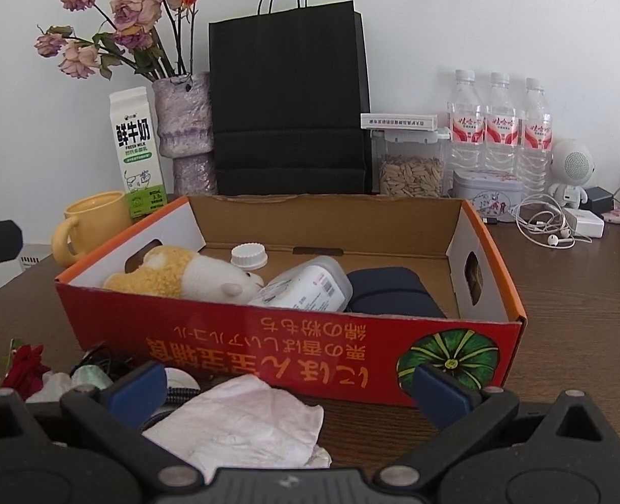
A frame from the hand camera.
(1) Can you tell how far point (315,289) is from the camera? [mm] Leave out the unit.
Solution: 247
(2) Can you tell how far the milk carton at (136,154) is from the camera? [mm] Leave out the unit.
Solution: 595
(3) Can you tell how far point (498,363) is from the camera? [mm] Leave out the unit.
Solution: 188
